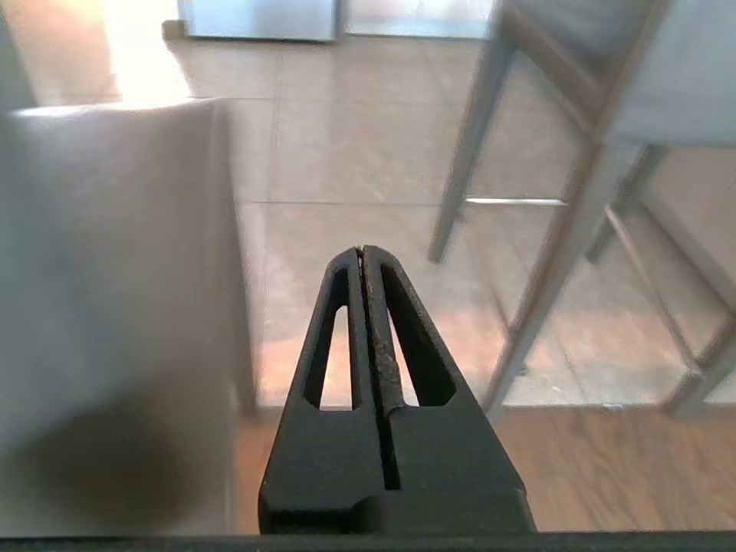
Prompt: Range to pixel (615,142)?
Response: Approximately 572 millimetres

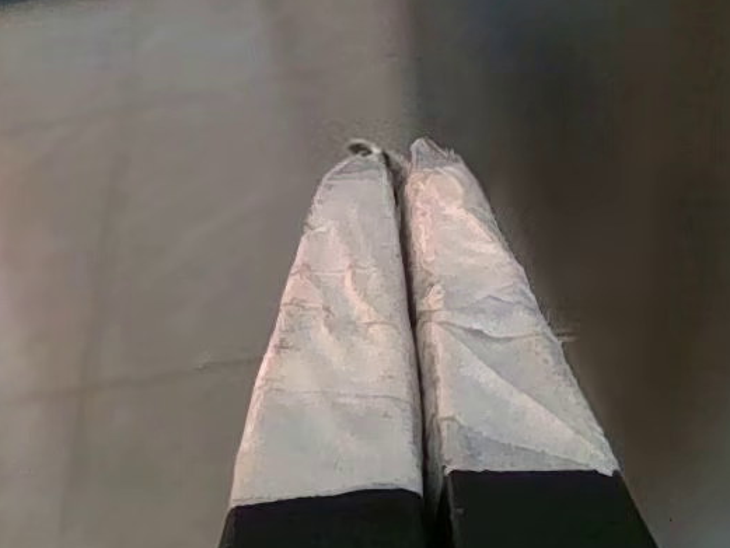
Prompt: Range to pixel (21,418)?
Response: Approximately 1034 millimetres

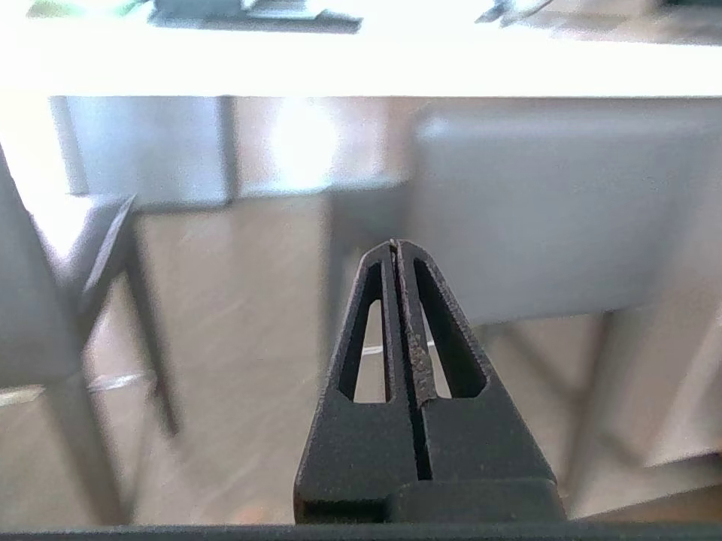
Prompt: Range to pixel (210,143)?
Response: Approximately 2128 millimetres

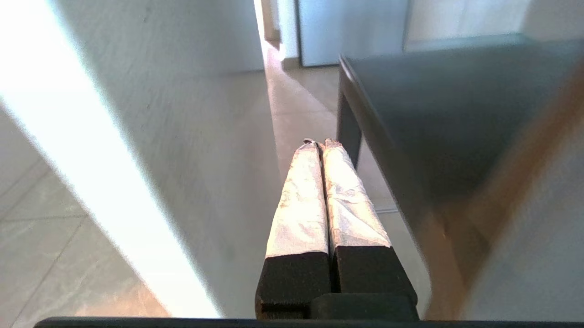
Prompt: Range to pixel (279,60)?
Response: Approximately 2121 millimetres

